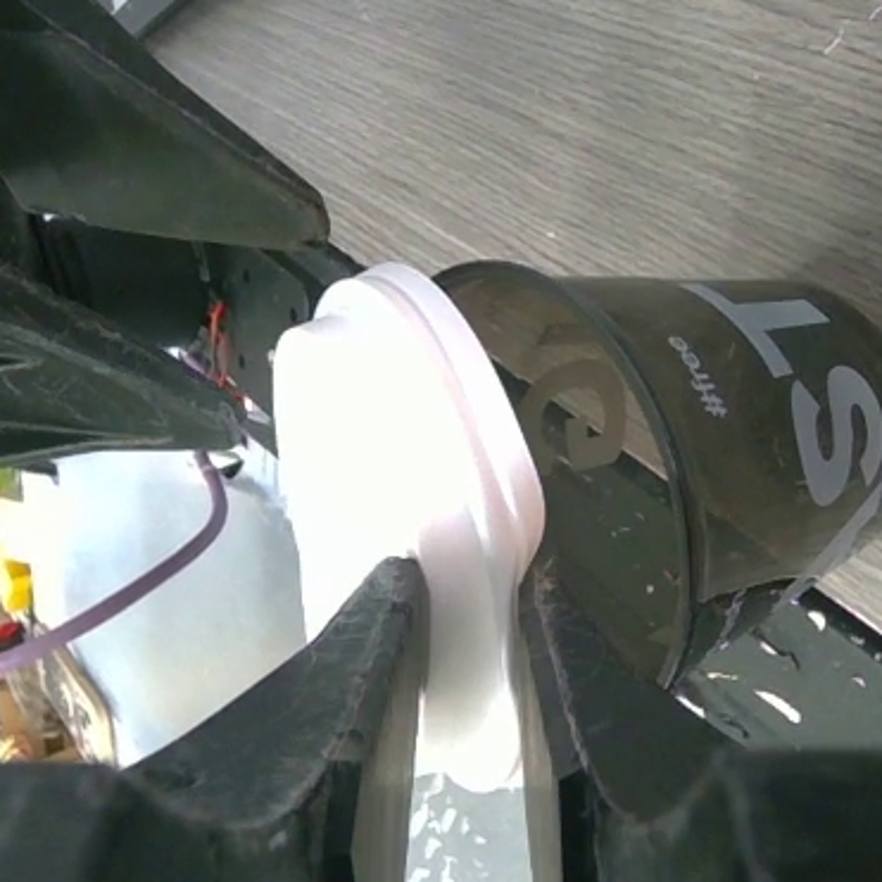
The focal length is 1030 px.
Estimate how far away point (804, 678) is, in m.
0.259
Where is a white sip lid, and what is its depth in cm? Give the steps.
Pixel: (407, 474)
Endpoints: (372, 269), (463, 784)
Size in pixels = √((463 - 372)² + (784 - 269)²) = 523 px
Physical size ≈ 7.9 cm
Depth = focal length · physical size / size in pixels = 1030 · 7.9 / 523 = 15.6 cm
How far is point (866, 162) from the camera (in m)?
0.216
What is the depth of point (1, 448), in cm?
19.4
